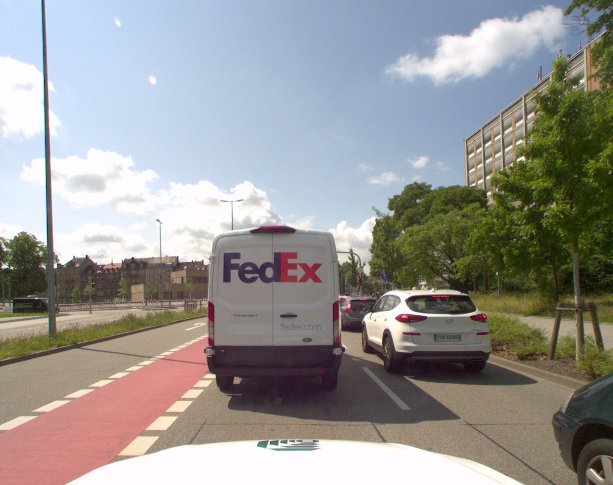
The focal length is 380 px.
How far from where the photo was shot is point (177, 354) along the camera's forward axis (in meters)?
9.64

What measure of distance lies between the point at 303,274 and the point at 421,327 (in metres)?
2.78

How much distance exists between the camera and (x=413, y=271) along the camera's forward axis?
3249 cm

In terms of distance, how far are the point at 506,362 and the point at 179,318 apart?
59.3 feet

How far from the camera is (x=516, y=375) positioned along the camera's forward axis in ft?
23.2

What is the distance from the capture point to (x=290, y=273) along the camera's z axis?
17.9 feet

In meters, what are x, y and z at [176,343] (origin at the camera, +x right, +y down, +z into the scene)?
(-4.25, 3.25, 11.71)

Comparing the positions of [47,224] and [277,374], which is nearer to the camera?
[277,374]

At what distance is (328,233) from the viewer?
5.66 meters

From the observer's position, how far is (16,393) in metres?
5.56

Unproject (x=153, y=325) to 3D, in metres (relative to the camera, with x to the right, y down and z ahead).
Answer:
(-7.47, 3.99, 17.64)

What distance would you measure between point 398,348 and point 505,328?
4515mm

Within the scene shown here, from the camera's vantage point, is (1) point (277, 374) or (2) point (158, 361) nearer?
(1) point (277, 374)

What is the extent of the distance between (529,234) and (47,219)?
13.4m

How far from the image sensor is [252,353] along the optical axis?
208 inches

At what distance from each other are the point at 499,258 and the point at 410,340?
15114 mm

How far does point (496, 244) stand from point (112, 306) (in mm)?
56631

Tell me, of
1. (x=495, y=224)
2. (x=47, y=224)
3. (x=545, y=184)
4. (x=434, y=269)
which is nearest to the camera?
(x=545, y=184)

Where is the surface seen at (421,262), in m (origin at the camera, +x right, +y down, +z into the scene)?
(9.33, 1.73, 31.96)

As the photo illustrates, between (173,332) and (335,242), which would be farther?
(173,332)

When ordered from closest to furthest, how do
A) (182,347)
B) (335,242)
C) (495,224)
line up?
1. (335,242)
2. (182,347)
3. (495,224)

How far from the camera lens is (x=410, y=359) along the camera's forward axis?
7.44 meters

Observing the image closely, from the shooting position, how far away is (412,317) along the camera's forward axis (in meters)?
7.02
